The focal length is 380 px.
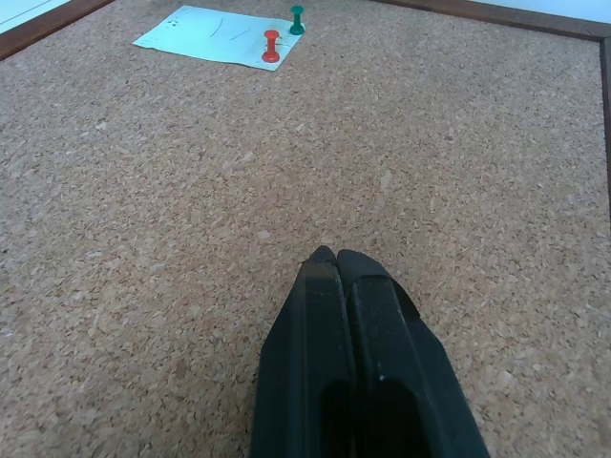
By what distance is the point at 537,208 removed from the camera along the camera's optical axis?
0.398 ft

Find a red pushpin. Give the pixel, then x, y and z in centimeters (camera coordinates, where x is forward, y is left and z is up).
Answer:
[270,46], at (17.4, 1.6, 8.7)

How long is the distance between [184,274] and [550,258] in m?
0.106

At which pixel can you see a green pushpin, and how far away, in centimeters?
(297, 19), 19.0 centimeters

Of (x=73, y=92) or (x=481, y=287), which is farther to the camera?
(x=73, y=92)

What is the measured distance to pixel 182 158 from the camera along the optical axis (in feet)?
0.440

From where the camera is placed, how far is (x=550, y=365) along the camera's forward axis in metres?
0.090

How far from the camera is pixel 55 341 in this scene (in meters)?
0.093

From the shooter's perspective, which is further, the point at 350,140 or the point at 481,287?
the point at 350,140

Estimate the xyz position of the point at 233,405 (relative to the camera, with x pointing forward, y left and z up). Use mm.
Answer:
(84, 16, -40)

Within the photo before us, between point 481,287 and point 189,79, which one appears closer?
point 481,287

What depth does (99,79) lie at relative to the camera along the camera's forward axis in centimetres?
16.6

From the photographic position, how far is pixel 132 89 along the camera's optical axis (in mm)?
161

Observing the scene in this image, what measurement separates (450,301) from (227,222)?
0.068 metres

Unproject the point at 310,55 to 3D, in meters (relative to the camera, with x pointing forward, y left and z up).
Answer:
(0.180, -0.003, 0.085)

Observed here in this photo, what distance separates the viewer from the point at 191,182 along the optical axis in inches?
4.99

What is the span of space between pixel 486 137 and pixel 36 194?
0.162 meters

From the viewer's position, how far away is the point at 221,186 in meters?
0.126

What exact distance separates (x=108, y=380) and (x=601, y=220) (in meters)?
0.149
